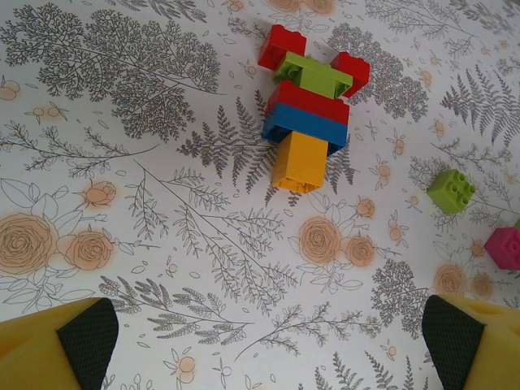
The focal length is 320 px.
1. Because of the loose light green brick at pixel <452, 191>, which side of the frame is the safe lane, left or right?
left
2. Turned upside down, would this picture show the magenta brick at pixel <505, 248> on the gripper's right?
no
